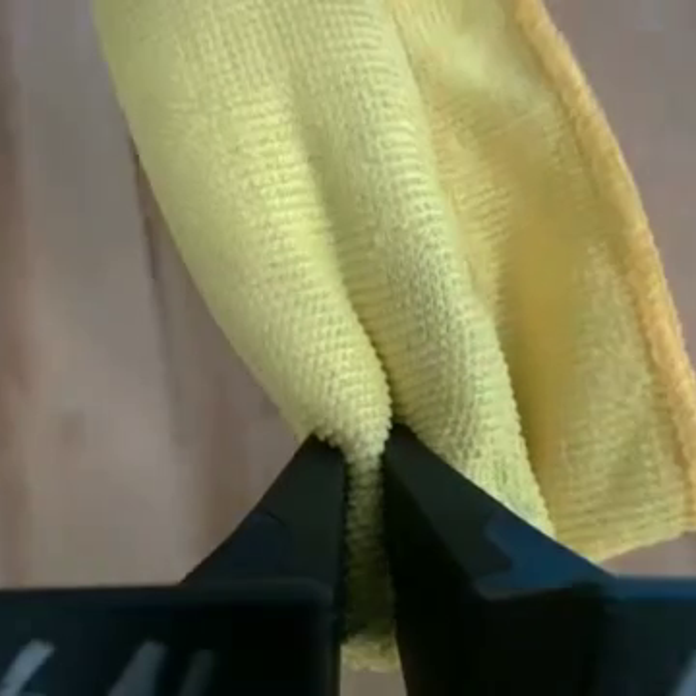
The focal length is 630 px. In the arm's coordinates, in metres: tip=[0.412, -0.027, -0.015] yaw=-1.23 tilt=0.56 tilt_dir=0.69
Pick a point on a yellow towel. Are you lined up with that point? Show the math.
Yellow towel: at (356, 397)
Spot straight below the gripper: (357, 457)
Gap right in the image ~ 0.001 m
Gap up in the image ~ 0.009 m
Image right, in the arm's axes = (cos(yaw), sin(yaw)) = (cos(-1.23), sin(-1.23)) = (0.334, -0.942)
Image up, in the arm's axes = (-sin(yaw), cos(yaw)) = (0.942, 0.334)
Move = gap right * image right + gap up * image up = 0.001 * (0.334, -0.942) + 0.009 * (0.942, 0.334) = (0.009, 0.002) m
Target = tip + move = (0.412, -0.027) + (0.009, 0.002) = (0.421, -0.025) m
Distance to move = sqrt(0.009**2 + 0.002**2) = 0.009 m
Lined up (within 0.02 m)? 0.009 < 0.02, so yes
